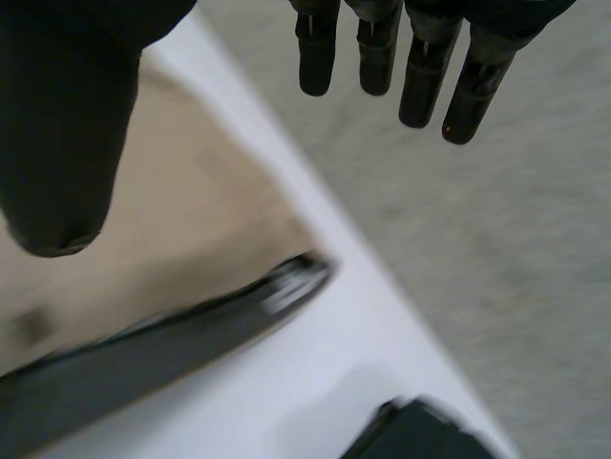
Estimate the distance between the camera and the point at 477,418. ~559 millimeters
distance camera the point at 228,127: ~545 millimeters
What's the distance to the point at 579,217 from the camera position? ~502 millimeters
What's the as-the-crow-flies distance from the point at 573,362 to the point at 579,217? ~208 millimeters
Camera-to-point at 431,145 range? ~581 millimeters
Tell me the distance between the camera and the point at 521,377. ~564 millimeters
